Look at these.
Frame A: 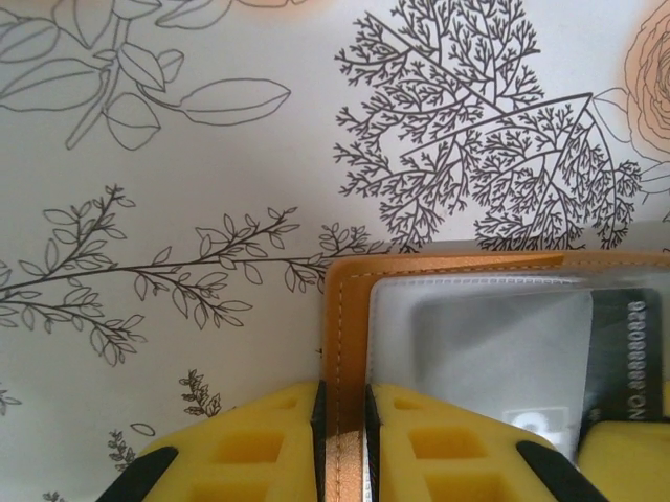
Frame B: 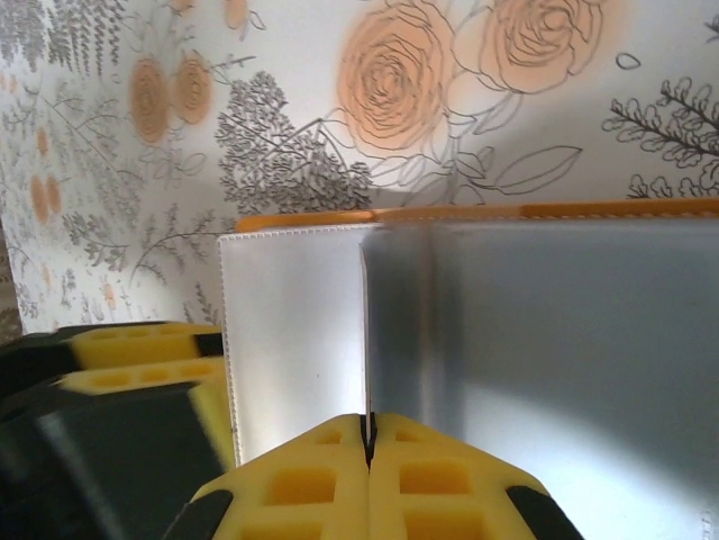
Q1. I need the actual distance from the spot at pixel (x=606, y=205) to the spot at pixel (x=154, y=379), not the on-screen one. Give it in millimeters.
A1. 128 mm.

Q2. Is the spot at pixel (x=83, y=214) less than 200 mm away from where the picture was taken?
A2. No.

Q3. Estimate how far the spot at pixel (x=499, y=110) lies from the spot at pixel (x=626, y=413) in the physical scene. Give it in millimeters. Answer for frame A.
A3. 84 mm.

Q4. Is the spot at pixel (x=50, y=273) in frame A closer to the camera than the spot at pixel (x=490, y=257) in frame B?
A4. Yes.

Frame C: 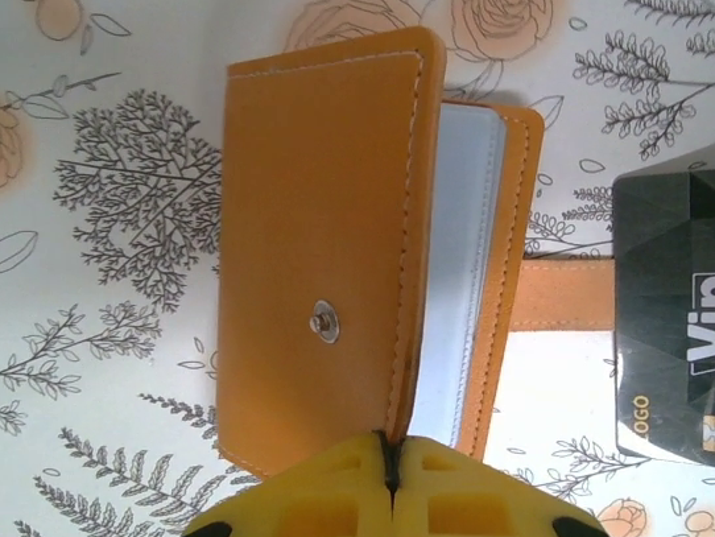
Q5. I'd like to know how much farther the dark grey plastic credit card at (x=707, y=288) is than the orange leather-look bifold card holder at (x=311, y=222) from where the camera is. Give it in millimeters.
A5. 33 mm.

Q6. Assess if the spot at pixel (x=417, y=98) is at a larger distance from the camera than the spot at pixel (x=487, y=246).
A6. No.

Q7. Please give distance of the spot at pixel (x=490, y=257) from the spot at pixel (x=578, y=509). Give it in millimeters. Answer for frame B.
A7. 62 mm.

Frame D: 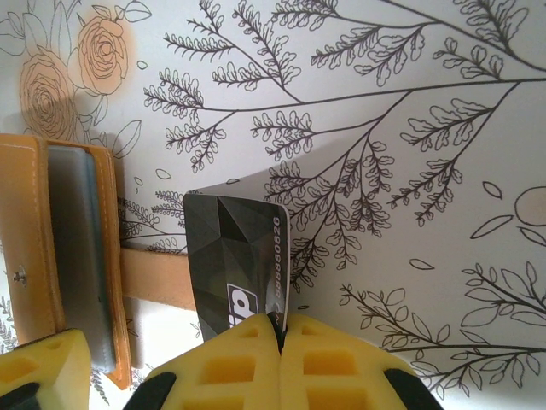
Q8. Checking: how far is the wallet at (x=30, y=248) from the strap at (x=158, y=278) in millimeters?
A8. 45 mm.

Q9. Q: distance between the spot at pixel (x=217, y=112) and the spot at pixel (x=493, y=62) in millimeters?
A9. 71 mm.

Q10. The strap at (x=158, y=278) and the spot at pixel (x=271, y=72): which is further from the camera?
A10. The strap at (x=158, y=278).

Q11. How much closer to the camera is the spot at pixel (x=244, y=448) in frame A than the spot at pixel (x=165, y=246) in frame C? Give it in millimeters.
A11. 77 mm.

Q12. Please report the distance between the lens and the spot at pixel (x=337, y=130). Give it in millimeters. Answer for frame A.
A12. 83 mm.

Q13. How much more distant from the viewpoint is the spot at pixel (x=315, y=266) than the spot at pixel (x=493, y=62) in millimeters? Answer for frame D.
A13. 29 mm.

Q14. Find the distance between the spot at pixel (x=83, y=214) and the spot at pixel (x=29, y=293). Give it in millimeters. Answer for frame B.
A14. 205 mm.

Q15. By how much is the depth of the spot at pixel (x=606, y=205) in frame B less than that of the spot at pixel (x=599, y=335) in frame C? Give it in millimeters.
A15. 54 mm.

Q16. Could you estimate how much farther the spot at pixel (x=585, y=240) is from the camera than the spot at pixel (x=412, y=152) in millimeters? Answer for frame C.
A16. 60 mm.

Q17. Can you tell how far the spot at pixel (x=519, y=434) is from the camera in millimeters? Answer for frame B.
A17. 108 mm.

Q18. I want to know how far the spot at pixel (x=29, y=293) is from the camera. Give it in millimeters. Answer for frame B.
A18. 433 mm.

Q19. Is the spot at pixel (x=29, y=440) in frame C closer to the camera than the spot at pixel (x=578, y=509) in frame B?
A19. No.

